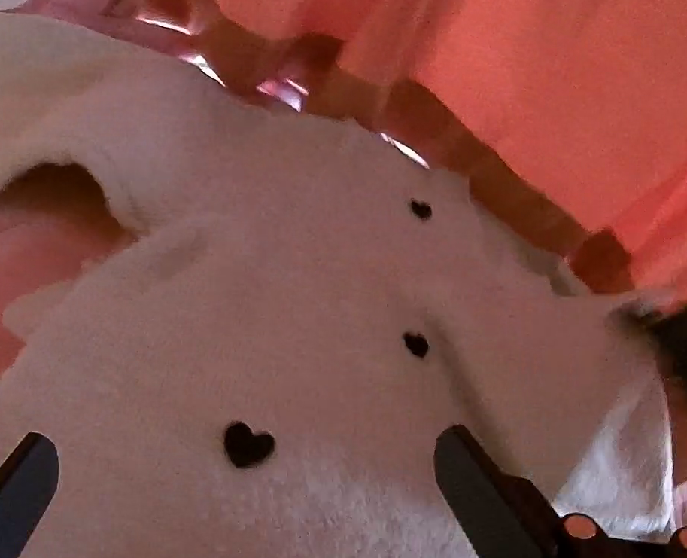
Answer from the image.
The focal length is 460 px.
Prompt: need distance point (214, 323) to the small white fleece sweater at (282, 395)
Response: around 1.8 in

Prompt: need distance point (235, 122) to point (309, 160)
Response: around 2.4 in

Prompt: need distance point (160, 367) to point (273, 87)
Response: around 10.7 in

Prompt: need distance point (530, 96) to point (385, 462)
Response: around 11.4 in

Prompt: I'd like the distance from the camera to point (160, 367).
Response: around 6.8 in

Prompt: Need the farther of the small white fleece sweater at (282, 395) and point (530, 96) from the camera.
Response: point (530, 96)

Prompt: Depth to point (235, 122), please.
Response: around 12.8 in

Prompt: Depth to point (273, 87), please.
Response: around 14.2 in

